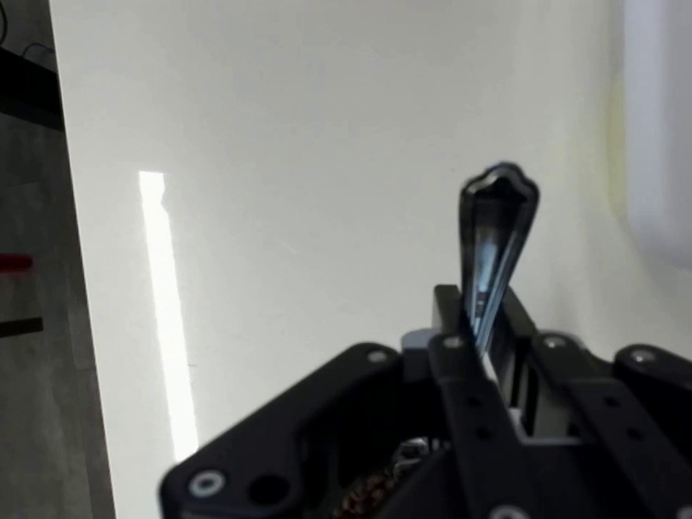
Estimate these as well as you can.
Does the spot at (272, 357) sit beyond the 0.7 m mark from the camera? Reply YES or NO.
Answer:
NO
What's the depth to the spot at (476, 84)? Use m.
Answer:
about 0.273 m
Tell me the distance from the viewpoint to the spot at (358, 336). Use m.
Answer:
about 0.287 m
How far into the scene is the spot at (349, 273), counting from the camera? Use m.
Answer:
about 0.288 m
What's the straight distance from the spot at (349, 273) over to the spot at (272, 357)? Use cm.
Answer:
about 6.4 cm
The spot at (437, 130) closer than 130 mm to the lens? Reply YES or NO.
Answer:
NO
